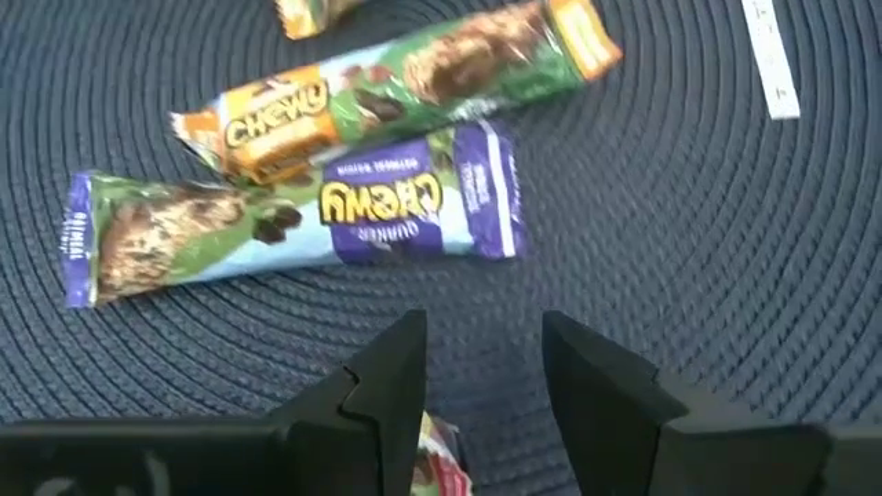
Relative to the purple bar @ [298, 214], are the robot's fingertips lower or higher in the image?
The robot's fingertips are lower in the image.
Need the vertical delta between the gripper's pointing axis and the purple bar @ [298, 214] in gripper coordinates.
To line the gripper up with the purple bar @ [298, 214] in its own frame, it must move 2.1 cm up.
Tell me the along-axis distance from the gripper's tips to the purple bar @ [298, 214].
Ignoring sideways offset, the purple bar @ [298, 214] is ahead of the fingertips along the gripper's axis by 2.7 cm.
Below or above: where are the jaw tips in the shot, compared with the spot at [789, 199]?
The jaw tips appear below the spot at [789, 199] in the shot.
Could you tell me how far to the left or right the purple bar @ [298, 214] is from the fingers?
Measured left/right from the fingertips, the purple bar @ [298, 214] sits 5.1 cm to the left.
